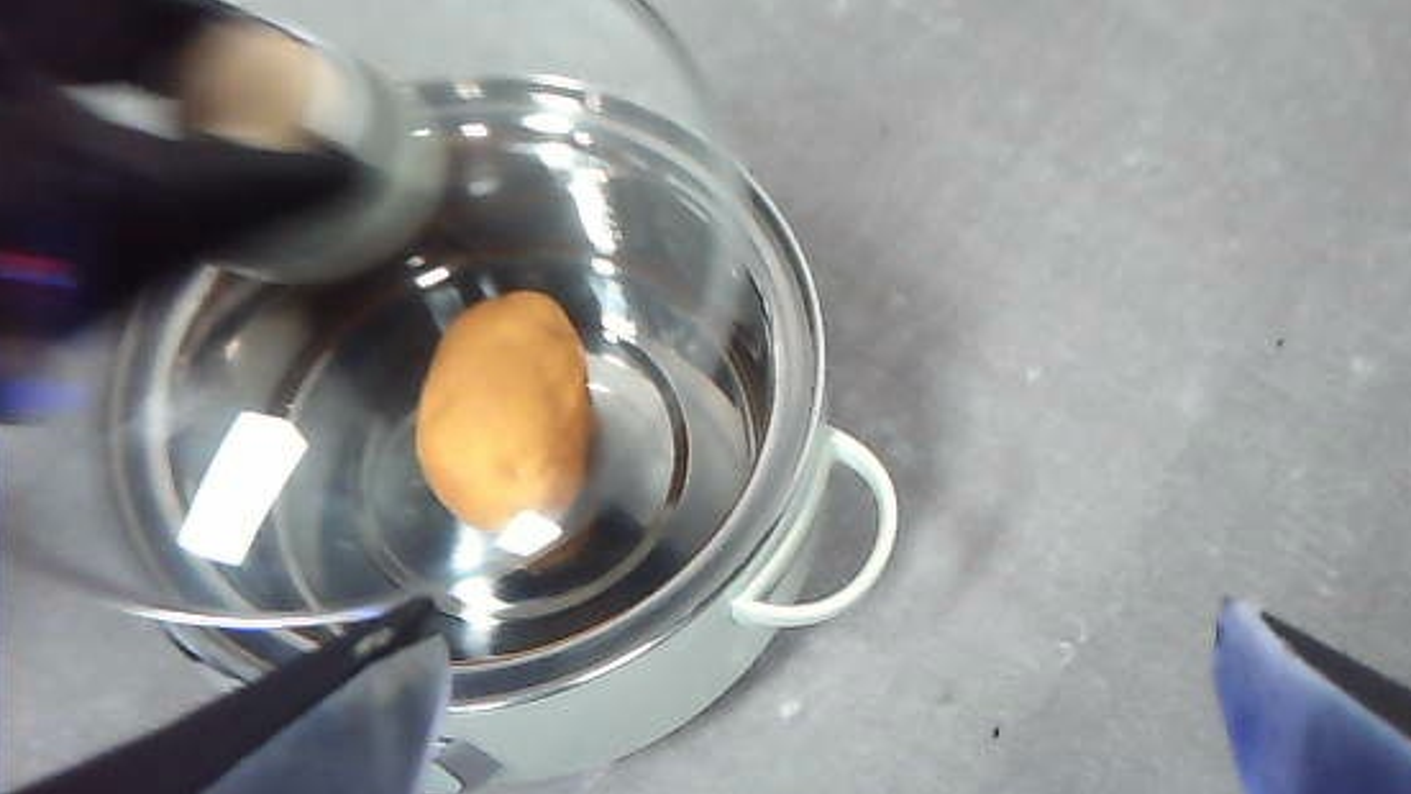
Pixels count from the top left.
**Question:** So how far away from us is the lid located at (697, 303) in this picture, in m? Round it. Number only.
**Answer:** 0.45

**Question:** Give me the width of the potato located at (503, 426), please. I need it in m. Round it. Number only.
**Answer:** 0.06

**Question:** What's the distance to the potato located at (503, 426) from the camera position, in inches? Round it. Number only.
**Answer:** 16

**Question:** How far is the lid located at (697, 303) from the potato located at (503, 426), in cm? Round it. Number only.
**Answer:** 9

